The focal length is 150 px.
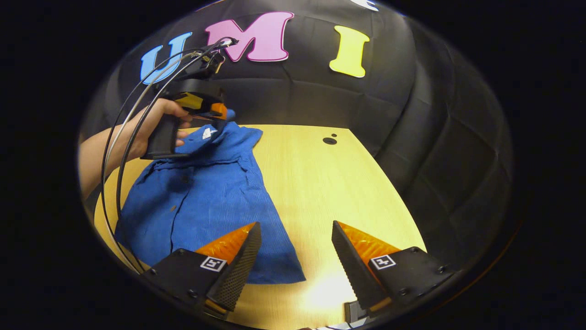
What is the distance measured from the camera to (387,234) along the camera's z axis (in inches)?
9.26

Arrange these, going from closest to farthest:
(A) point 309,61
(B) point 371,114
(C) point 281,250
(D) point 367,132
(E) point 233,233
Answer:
(E) point 233,233, (C) point 281,250, (A) point 309,61, (B) point 371,114, (D) point 367,132

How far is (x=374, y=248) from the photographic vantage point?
0.08 metres

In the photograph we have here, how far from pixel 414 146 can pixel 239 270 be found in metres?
0.84

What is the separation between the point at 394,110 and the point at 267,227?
0.79 meters

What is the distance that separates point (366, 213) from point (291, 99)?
0.53m

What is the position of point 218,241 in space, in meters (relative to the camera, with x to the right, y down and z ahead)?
(-0.063, 0.069, 0.096)

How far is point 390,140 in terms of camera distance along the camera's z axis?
0.69m

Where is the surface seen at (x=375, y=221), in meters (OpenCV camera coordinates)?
(0.177, 0.130, 0.266)

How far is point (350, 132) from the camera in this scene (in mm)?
651

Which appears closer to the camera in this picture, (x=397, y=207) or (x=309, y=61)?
(x=397, y=207)

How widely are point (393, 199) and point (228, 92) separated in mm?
714

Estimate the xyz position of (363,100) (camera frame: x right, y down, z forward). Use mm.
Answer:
(309, -346, 535)

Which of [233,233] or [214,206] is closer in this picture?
[233,233]

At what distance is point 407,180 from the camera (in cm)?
62.2

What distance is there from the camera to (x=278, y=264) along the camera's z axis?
0.18 meters

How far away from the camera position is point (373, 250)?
0.08 metres

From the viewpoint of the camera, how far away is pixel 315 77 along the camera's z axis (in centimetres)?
45.8

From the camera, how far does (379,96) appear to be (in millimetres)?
510

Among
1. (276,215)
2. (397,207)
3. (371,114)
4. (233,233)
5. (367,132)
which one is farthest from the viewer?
(367,132)

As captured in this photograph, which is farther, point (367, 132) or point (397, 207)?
point (367, 132)

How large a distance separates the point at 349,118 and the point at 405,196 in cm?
56.6

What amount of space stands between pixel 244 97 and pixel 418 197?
974 millimetres
